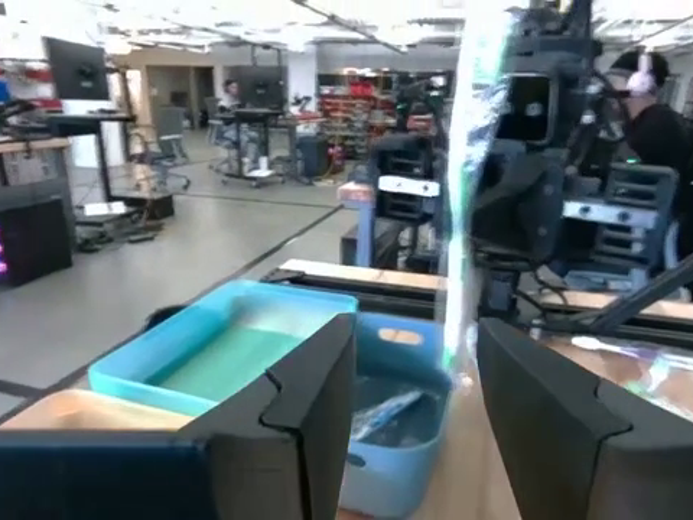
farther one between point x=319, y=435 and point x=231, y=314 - point x=231, y=314
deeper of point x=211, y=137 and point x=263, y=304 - point x=211, y=137
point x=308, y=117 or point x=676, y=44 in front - point x=676, y=44
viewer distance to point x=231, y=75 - 571 cm
